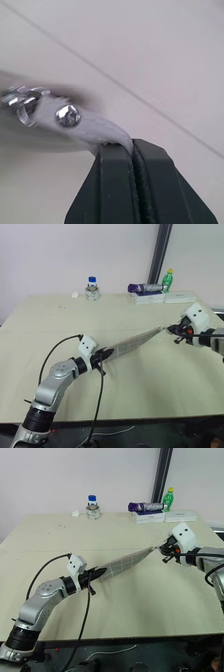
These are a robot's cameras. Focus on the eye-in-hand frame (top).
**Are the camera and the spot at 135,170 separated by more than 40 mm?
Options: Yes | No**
Yes

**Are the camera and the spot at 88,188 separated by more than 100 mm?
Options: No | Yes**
No

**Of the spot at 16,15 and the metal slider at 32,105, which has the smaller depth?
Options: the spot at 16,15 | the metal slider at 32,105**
the metal slider at 32,105

